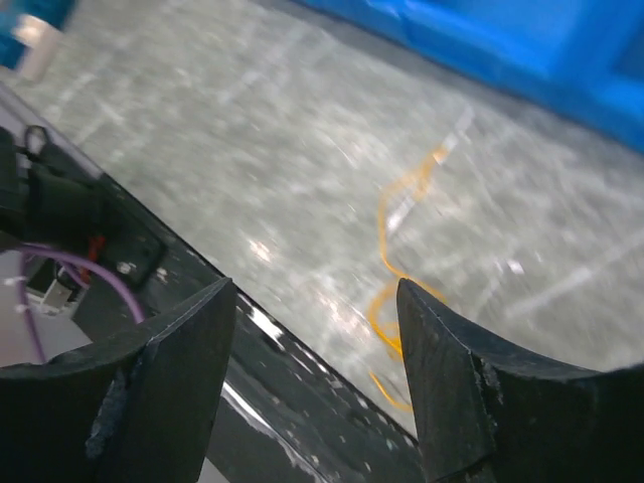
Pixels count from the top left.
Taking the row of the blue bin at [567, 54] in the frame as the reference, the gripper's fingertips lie below it.
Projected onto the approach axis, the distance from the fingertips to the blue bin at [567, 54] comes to 12.8 cm.
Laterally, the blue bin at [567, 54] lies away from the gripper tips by 13.0 cm to the right.
